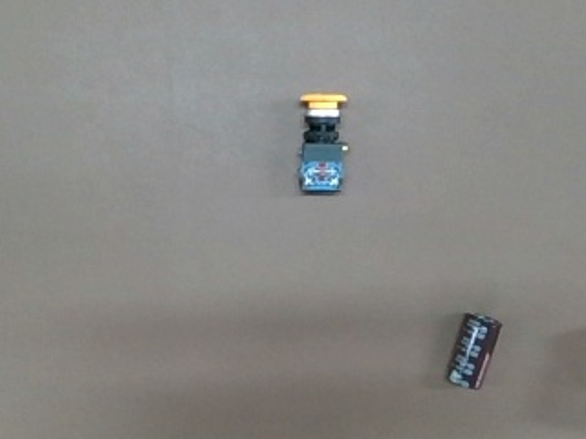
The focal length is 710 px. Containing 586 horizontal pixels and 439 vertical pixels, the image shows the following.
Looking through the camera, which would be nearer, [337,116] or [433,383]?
[337,116]

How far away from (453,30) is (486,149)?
0.343 ft

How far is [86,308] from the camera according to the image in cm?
61.6

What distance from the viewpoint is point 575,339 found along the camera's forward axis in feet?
2.095

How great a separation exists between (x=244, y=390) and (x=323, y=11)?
0.336 m

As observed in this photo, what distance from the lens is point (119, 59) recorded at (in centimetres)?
60.3

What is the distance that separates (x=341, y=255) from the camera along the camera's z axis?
62.4cm

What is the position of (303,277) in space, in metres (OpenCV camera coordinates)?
(0.008, 0.051, 0.623)

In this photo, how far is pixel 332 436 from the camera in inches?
25.00

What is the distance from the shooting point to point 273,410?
0.631m

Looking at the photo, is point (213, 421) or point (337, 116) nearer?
point (337, 116)

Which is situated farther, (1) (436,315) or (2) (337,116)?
(1) (436,315)

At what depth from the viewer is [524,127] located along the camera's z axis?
2.044 ft

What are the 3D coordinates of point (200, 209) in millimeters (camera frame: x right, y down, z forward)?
(-81, -8, 615)

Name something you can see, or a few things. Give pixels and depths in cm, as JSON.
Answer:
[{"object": "button", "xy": [323, 143], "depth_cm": 59.0}]

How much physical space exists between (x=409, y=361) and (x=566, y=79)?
278mm

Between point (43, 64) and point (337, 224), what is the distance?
0.288m

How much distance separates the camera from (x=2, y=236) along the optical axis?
0.609m
